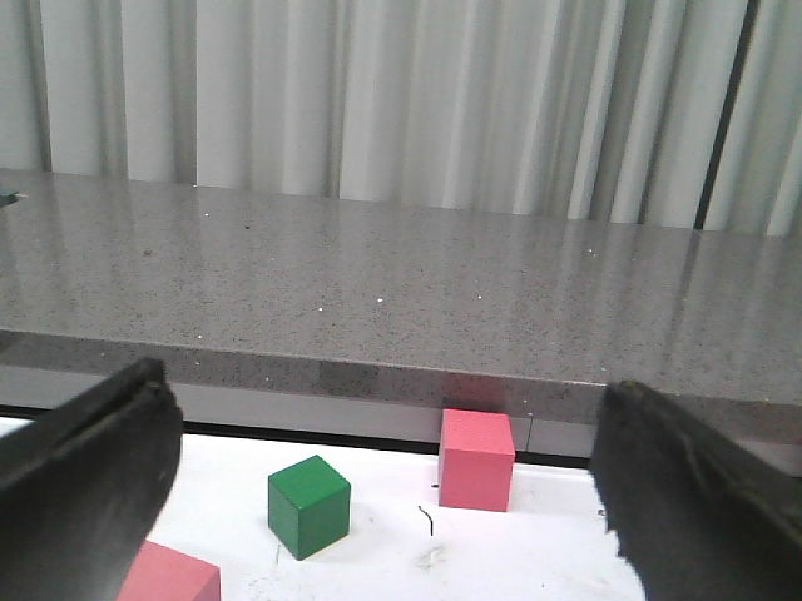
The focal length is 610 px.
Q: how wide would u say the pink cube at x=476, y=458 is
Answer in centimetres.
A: 6.2
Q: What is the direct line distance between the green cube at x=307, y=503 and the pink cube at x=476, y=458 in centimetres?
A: 14.6
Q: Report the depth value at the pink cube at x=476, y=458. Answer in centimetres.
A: 51.8
